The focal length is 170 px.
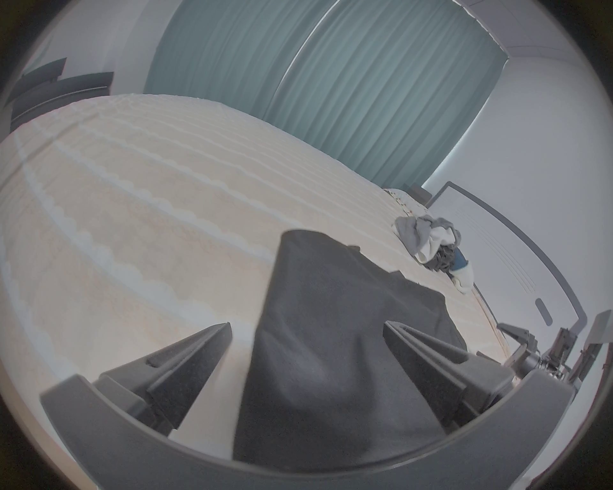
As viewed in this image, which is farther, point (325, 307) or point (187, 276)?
point (325, 307)

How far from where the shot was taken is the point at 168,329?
0.073m

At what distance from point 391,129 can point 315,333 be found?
1758mm

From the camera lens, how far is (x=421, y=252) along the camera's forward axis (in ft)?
1.266

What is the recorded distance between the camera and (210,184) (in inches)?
7.38

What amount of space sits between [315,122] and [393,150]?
2.549ft

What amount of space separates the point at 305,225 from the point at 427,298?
222 mm

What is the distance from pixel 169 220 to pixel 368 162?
1699 mm

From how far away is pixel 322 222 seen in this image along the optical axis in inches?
10.31

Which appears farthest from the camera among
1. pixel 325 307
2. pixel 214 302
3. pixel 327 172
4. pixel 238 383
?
pixel 327 172

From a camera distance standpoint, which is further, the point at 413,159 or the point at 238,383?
the point at 413,159

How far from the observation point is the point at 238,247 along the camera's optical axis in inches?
5.71

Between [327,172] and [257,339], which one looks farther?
[327,172]

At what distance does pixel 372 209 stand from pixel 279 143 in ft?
1.366

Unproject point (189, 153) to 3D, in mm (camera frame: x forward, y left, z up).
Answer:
(214, 187, 148)

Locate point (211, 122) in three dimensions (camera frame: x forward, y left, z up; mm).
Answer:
(400, 293, 384)

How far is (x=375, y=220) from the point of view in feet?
1.447

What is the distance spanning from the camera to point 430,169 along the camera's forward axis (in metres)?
1.390

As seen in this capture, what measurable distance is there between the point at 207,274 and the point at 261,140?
1.715 feet

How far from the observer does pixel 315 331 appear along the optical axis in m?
0.110

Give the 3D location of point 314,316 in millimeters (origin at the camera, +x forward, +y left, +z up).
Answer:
(117, -7, -52)

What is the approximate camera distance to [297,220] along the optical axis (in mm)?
229

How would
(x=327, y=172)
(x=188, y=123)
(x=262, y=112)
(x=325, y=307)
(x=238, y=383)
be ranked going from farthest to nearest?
1. (x=262, y=112)
2. (x=327, y=172)
3. (x=188, y=123)
4. (x=325, y=307)
5. (x=238, y=383)
